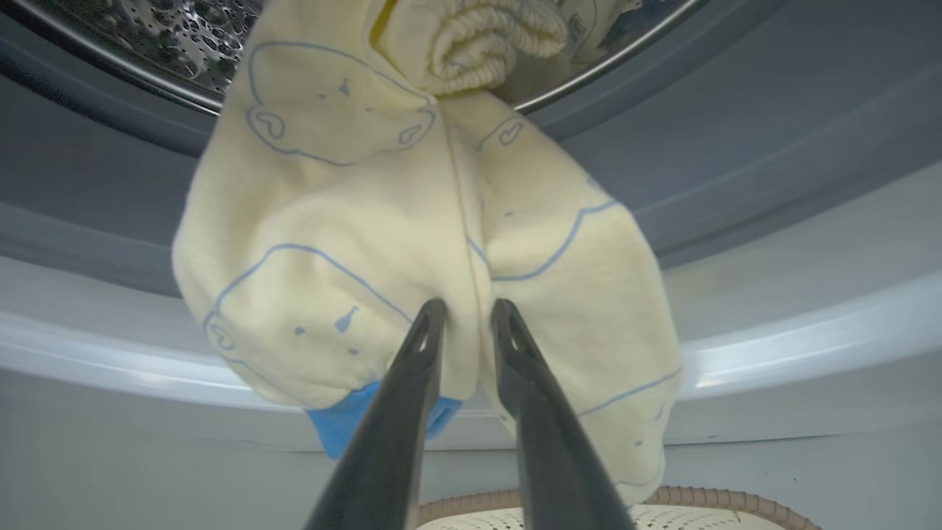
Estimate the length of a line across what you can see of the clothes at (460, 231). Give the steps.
Real size: about 12.8 cm
Edges: (189, 189), (656, 263)
Apparent size = sqrt((656 - 189)^2 + (263 - 189)^2) = 473 px
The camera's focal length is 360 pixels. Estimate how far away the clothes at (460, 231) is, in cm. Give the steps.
Depth = focal length * real size / apparent size = 360 * 12.8 / 473 = 9.7 cm
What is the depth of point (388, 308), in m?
0.103
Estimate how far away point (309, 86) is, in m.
0.124
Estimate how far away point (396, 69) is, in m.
0.131
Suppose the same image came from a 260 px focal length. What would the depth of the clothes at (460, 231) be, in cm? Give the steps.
Depth = focal length * real size / apparent size = 260 * 12.8 / 473 = 7.0 cm
